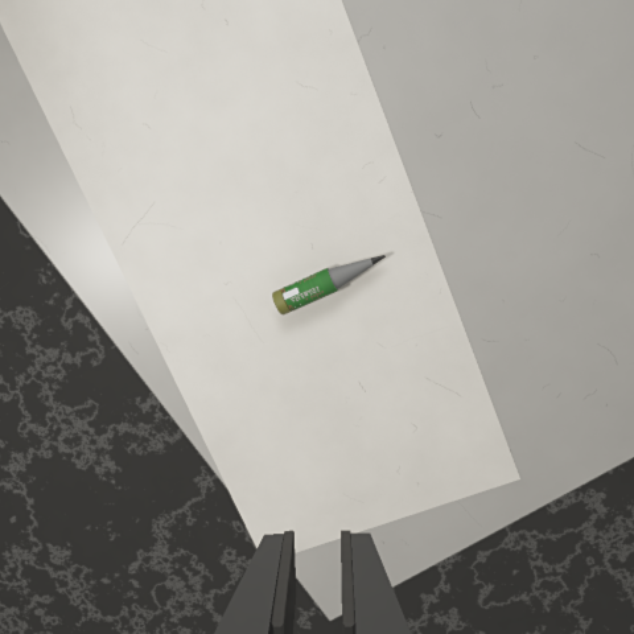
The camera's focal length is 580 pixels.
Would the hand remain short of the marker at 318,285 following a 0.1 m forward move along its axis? yes
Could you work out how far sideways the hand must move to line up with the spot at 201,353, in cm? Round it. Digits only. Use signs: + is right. -10
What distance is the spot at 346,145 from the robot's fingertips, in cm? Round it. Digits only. 33
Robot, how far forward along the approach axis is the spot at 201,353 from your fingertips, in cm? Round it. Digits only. 32
